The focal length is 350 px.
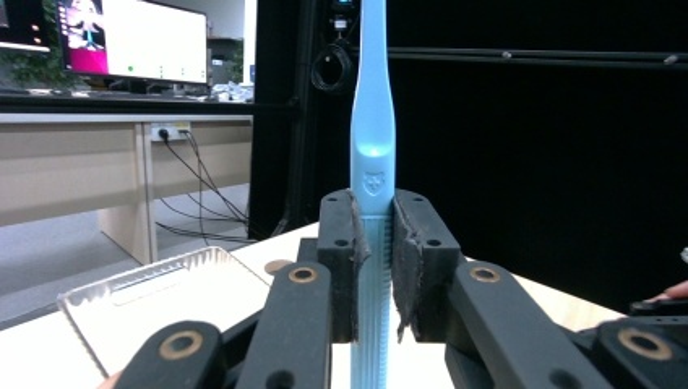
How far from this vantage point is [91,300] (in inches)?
8.72

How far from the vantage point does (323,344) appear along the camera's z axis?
54 millimetres

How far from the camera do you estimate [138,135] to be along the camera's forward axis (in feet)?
4.440

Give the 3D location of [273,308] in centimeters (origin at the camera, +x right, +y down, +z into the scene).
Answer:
(-1.2, 2.0, 6.2)

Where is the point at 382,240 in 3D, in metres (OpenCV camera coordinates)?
(0.011, 0.014, 0.106)

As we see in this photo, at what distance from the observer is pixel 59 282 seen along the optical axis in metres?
1.429

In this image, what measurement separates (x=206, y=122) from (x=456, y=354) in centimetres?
164.2

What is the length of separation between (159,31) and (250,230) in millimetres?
990

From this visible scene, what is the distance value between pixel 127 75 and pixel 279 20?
0.784 m

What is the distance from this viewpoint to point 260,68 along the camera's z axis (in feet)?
4.136

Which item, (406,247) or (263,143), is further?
(263,143)

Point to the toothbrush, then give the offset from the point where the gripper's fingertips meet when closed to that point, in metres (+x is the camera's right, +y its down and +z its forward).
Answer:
(372, 162), offset (-0.002, -0.016, -0.017)

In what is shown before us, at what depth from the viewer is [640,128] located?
0.830 metres

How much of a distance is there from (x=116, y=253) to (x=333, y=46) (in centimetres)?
139.5

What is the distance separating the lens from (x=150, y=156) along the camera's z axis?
4.614 ft

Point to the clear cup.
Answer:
[163, 300]

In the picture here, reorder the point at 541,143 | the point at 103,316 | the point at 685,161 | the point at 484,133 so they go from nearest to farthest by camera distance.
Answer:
the point at 103,316 < the point at 685,161 < the point at 541,143 < the point at 484,133

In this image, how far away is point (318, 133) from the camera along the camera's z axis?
4.621 feet

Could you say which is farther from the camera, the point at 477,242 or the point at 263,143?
the point at 263,143
